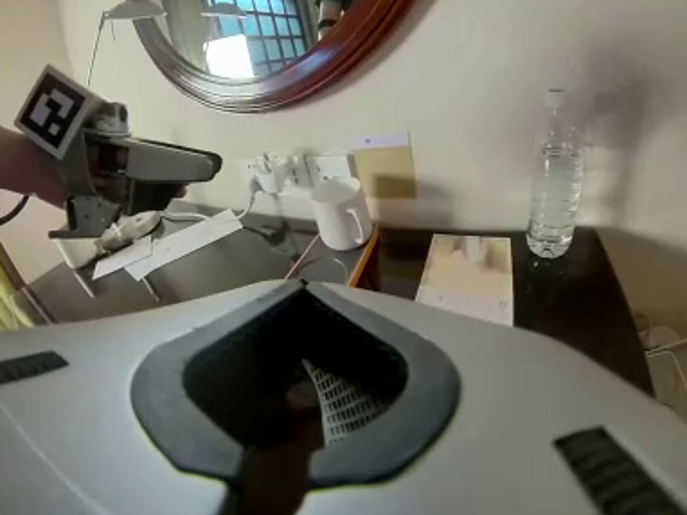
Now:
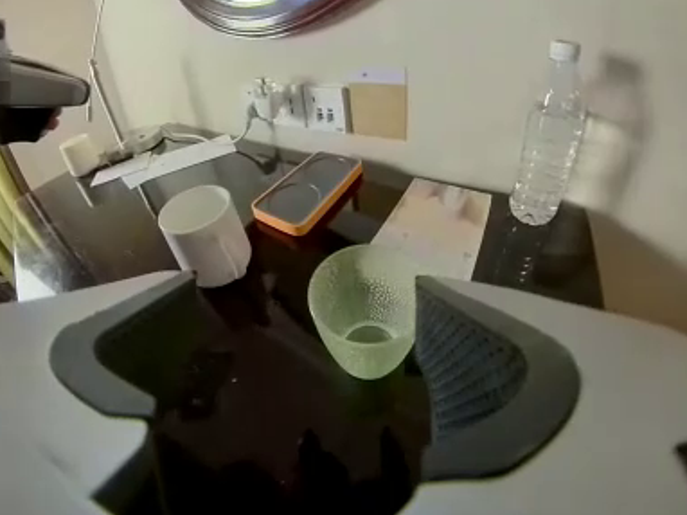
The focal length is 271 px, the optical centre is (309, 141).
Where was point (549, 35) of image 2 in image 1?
[540, 76]
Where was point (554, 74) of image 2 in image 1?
[552, 119]
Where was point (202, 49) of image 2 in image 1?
[194, 127]
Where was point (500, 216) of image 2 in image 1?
[521, 256]
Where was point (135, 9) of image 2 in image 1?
[119, 87]
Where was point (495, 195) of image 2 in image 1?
[512, 236]
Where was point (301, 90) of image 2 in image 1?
[304, 161]
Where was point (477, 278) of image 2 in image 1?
[516, 323]
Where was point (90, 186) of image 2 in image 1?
[92, 278]
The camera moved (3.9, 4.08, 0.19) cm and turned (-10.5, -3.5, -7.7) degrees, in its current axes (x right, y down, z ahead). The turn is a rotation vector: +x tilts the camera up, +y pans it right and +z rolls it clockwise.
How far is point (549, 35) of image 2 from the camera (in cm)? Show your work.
In image 1: (540, 76)
Lens distortion: too large to triangulate
Depth by eye ≈ 25.2 cm
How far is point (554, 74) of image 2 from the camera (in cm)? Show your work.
In image 1: (552, 119)
Lens distortion: too large to triangulate
Depth by eye ≈ 22.7 cm
